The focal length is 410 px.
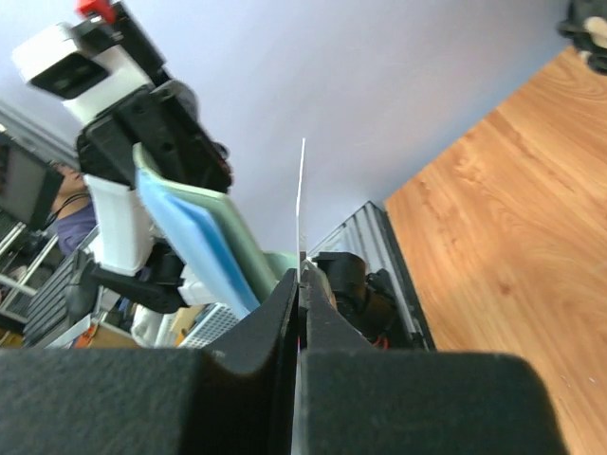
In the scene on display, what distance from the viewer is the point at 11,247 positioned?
404.2 centimetres

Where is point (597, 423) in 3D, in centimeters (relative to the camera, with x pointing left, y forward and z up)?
(-26.2, 35.1, -17.5)

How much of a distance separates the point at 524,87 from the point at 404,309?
43.8 centimetres

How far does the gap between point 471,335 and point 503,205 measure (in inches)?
7.87

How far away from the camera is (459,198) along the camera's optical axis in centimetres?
65.7

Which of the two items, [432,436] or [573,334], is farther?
[573,334]

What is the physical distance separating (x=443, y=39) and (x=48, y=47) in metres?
0.612

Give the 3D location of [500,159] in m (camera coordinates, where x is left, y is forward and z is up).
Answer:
(-0.311, 0.630, 0.107)

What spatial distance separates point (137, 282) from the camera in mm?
571

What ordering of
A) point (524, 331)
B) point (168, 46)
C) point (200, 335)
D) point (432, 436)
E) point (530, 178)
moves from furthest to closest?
1. point (200, 335)
2. point (168, 46)
3. point (530, 178)
4. point (524, 331)
5. point (432, 436)

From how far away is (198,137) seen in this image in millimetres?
323

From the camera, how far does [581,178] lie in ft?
1.643

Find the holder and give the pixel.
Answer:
(206, 237)

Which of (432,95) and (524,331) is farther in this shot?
(432,95)

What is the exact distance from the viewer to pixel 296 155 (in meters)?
0.795

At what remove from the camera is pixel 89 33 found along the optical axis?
0.864 ft

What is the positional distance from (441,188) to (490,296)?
0.826 ft

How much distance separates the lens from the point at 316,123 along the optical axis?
75.8 cm
